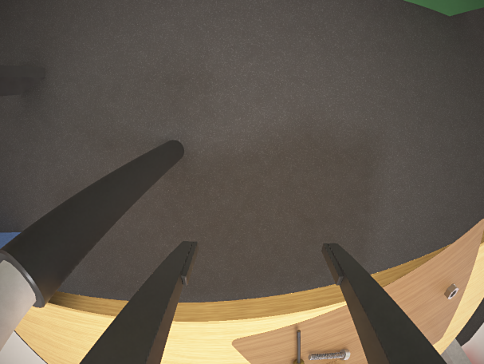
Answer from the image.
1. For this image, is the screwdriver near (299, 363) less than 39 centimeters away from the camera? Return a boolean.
True
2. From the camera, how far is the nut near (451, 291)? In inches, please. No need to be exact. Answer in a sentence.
The nut near (451, 291) appears at a camera distance of 7 inches.
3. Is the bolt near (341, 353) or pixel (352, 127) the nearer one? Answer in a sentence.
Between the bolt near (341, 353) and pixel (352, 127), the one that comes first in depth is the bolt near (341, 353).
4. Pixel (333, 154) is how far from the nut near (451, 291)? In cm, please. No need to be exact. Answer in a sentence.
The distance separating the nut near (451, 291) and pixel (333, 154) is roughly 76 centimeters.
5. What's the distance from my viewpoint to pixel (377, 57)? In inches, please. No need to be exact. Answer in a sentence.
The camera is separated from pixel (377, 57) by 29 inches.
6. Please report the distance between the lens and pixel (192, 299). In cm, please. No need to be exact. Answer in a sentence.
The distance between the lens and pixel (192, 299) is 115 centimeters.
